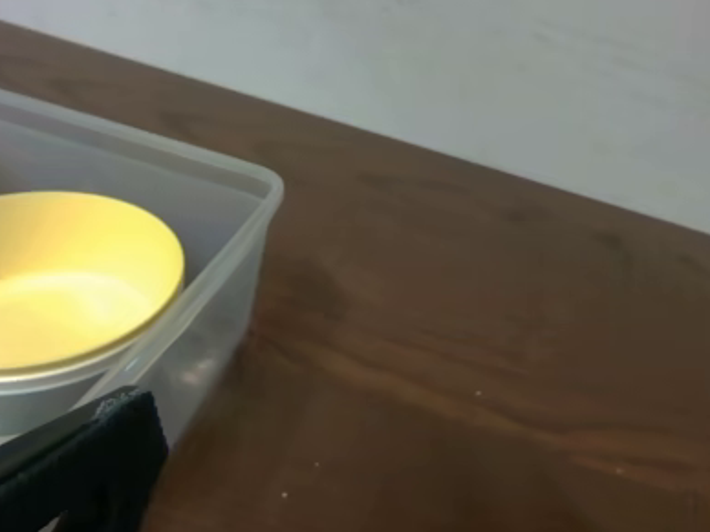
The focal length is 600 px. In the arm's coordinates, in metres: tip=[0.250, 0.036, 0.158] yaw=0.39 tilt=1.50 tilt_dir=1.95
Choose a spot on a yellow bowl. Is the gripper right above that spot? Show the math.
Yellow bowl: pixel (28, 276)
Where the gripper would land: below the image
Offset right in the image ≈ -0.177 m
Offset up in the image ≈ 0.167 m
Image right, in the arm's axes = (cos(yaw), sin(yaw)) = (cos(0.39), sin(0.39)) = (0.925, 0.380)
Image up, in the arm's axes = (-sin(yaw), cos(yaw)) = (-0.380, 0.925)
Move = offset right × image right + offset up × image up = -0.177 × (0.925, 0.380) + 0.167 × (-0.380, 0.925) = (-0.227, 0.087) m
Goal = tip + move = (0.250, 0.036) + (-0.227, 0.087) = (0.023, 0.123) m
Distance to move = √((-0.227)² + 0.087²) = 0.243 m
Lined up (within 0.02 m)? 0.243 ≥ 0.02, so no
